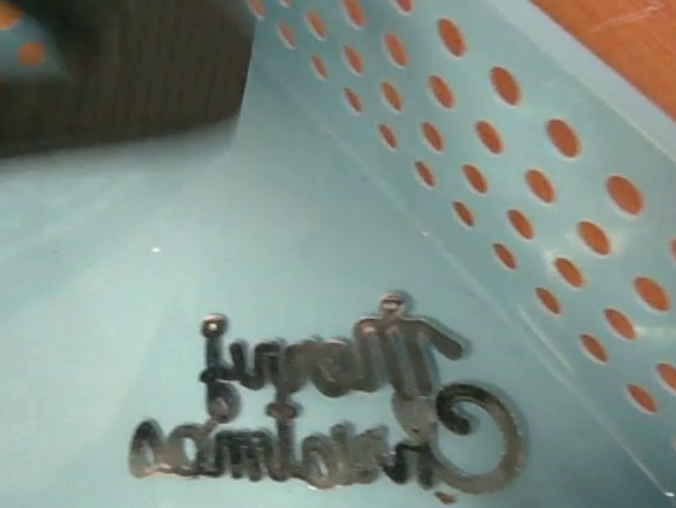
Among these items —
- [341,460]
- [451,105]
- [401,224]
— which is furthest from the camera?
[401,224]

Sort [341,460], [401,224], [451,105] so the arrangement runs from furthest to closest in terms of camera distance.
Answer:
[401,224] → [341,460] → [451,105]

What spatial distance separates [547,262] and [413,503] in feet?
0.219

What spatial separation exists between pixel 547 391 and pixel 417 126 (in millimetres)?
74

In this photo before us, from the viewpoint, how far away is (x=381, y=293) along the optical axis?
0.186m

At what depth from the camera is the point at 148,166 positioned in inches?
8.23

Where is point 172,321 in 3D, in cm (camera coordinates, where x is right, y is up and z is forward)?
(-4.6, -1.9, 18.7)

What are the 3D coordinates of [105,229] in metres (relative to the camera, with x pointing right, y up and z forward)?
(-0.069, 0.007, 0.201)

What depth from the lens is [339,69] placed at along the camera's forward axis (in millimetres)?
182

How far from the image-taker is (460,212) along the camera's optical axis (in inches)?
6.74

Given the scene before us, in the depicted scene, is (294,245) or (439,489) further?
(294,245)

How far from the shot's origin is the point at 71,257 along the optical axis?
19.8 centimetres

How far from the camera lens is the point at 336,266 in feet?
0.626

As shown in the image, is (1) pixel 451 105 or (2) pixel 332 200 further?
(2) pixel 332 200

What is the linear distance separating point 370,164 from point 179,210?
58mm

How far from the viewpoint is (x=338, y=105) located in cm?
19.6

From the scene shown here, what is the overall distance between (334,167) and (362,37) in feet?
0.162

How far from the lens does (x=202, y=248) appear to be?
0.196 metres

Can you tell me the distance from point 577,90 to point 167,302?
0.403 ft

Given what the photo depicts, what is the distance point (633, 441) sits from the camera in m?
0.161

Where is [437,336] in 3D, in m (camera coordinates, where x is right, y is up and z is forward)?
(0.027, -0.022, 0.179)

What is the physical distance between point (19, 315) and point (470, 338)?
12.8 centimetres

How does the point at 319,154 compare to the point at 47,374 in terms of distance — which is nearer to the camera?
the point at 47,374
